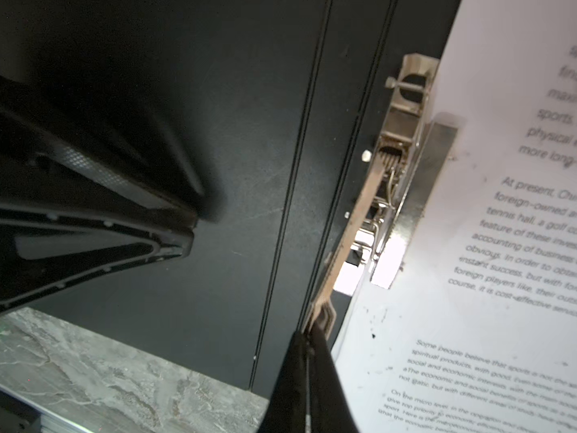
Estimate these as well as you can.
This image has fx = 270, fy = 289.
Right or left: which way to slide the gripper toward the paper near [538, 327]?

right

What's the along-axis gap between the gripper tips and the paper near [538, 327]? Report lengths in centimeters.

1.7

